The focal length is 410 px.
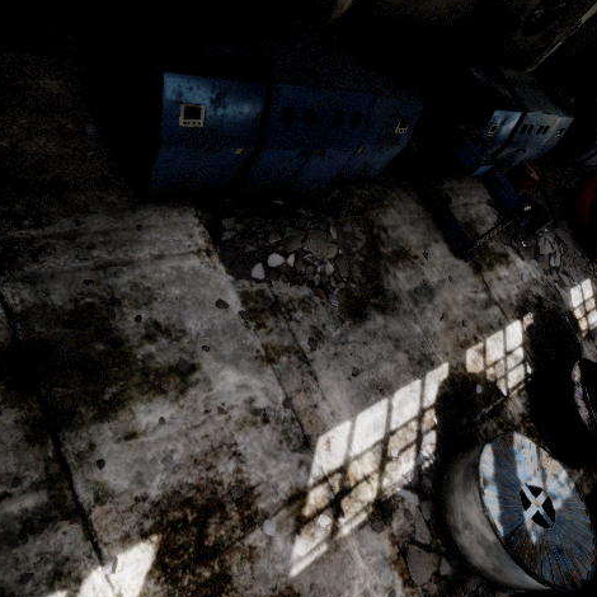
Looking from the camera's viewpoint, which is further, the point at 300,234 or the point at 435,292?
the point at 435,292

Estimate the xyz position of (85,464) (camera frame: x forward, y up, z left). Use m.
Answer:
(4.05, -1.72, 2.21)

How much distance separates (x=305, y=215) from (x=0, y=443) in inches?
202

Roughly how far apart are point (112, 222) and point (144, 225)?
410mm

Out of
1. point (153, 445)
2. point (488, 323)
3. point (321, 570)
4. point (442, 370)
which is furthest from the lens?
point (488, 323)

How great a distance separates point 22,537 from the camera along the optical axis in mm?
3533

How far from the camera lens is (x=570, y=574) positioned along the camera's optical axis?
16.9 feet

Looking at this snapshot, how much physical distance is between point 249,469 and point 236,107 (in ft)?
15.2

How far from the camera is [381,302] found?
24.5 feet

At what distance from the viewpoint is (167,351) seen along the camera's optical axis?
16.5ft

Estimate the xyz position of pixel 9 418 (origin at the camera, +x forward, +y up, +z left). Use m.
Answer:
(3.91, -1.20, 2.88)

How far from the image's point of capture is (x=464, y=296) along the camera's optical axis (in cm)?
892

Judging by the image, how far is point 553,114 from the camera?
1152cm

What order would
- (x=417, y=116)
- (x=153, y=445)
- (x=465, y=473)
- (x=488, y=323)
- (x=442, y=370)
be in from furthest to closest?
(x=488, y=323)
(x=417, y=116)
(x=442, y=370)
(x=465, y=473)
(x=153, y=445)

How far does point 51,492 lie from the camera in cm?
380

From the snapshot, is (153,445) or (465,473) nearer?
(153,445)

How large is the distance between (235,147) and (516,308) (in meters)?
7.60

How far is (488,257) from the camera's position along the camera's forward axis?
1020cm

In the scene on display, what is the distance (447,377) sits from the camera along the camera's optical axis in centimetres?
747

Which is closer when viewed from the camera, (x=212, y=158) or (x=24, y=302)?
(x=24, y=302)

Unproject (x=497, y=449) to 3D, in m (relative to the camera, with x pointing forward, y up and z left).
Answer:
(5.95, -2.25, -2.95)

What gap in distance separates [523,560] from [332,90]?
6.90 metres

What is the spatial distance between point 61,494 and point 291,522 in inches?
102
